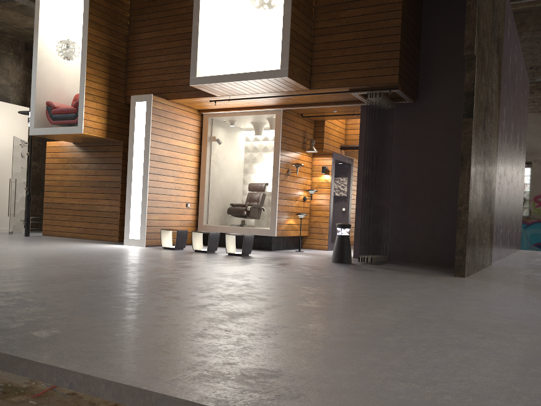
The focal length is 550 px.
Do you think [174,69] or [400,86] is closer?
[400,86]

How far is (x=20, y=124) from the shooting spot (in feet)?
45.5

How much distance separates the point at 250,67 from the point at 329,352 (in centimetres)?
919

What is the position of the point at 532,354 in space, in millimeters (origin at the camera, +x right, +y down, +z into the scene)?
(1602, 924, 3365)

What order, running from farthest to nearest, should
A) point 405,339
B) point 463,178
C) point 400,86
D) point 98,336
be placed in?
point 400,86, point 463,178, point 405,339, point 98,336

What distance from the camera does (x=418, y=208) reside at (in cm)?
1038

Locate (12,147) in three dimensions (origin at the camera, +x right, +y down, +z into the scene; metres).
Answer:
(-6.45, -1.39, 13.66)

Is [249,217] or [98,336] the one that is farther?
[249,217]

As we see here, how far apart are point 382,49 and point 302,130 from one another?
3569mm

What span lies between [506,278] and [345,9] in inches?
206

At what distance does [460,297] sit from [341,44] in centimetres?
551

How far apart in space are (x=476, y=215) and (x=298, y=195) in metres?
4.59

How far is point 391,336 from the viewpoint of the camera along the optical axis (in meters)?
3.67

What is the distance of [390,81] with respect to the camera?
9.31m

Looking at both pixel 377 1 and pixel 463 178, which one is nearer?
pixel 463 178

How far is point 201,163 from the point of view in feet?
41.3

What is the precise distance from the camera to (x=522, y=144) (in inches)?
694

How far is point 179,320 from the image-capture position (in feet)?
12.5

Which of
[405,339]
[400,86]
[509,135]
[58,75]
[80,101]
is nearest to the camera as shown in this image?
[405,339]

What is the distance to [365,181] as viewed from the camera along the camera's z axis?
966 centimetres

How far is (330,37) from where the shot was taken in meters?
9.85

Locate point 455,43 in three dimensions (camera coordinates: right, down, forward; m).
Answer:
(3.38, -2.91, 10.22)

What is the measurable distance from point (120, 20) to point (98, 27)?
2.30 ft
